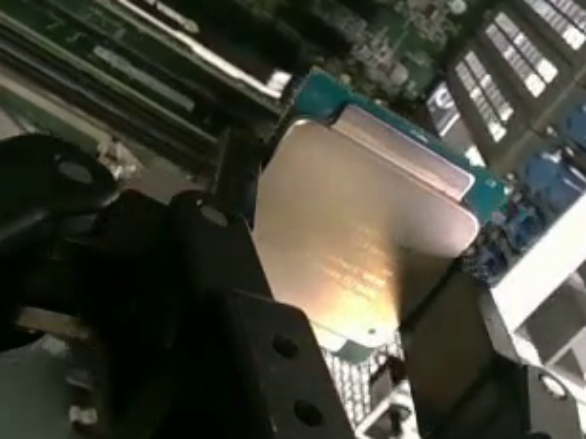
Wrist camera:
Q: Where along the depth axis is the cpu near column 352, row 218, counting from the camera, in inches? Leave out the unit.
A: 5.6
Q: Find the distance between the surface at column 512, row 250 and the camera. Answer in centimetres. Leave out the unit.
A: 26.1
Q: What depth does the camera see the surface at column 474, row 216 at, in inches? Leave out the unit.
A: 5.6
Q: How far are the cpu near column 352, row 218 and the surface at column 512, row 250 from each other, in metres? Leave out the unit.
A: 0.136
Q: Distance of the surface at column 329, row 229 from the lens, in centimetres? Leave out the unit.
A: 14.3
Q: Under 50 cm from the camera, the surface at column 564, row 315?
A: yes
